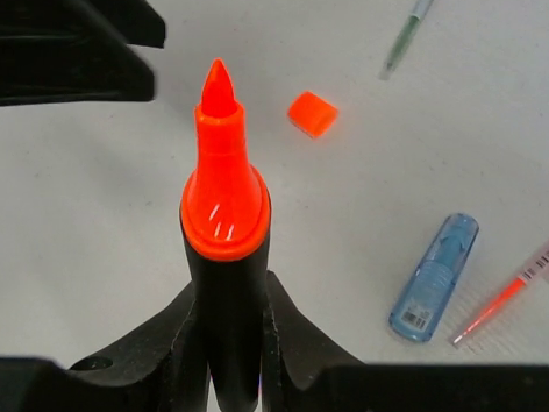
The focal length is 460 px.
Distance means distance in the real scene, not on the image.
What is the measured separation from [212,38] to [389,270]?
272 mm

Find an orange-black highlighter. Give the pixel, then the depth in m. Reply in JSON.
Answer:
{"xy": [223, 219], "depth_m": 0.078}

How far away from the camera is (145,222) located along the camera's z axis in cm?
37.9

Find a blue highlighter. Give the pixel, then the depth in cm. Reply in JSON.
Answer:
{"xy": [435, 278], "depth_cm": 27.8}

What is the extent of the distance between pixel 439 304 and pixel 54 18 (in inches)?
9.61

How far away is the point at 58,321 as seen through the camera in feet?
1.216

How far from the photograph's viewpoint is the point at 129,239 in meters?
0.378

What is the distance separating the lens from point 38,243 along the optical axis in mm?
410

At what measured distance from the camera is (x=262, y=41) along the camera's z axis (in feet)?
1.346

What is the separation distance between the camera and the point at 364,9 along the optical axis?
0.386m

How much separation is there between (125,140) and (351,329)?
268 mm

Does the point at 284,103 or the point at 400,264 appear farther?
the point at 284,103

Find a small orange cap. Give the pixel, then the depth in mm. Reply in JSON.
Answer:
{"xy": [313, 113], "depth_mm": 353}

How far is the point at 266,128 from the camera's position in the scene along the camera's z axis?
374 millimetres

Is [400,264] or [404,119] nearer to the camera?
[400,264]

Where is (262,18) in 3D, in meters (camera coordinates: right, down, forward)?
(-0.011, -0.170, 0.421)

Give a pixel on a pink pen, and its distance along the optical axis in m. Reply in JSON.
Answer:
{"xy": [542, 265], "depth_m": 0.268}

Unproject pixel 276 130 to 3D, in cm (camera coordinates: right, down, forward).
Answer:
(0.1, -6.0, 37.1)

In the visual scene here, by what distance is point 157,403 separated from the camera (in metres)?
0.057

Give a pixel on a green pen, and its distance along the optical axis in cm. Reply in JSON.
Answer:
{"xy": [418, 9], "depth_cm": 36.7}

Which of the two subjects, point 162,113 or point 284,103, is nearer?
point 284,103

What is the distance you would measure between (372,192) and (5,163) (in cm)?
37.9
